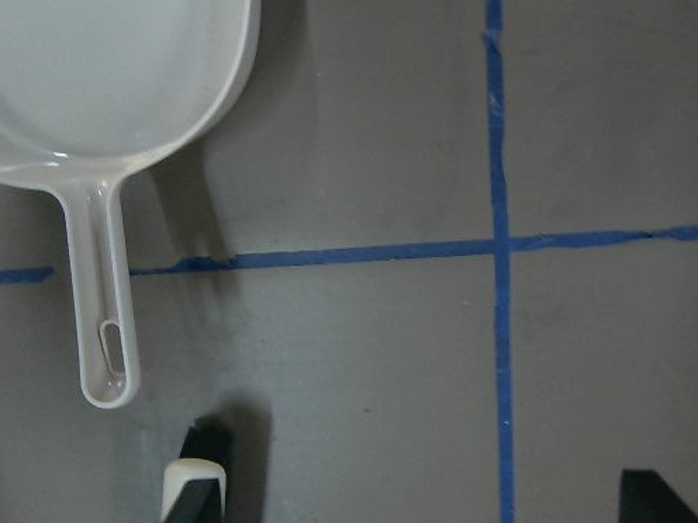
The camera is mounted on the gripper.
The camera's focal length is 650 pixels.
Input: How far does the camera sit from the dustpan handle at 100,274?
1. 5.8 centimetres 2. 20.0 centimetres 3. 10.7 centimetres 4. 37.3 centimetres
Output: 4
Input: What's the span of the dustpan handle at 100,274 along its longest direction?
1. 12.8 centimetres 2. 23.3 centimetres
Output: 1
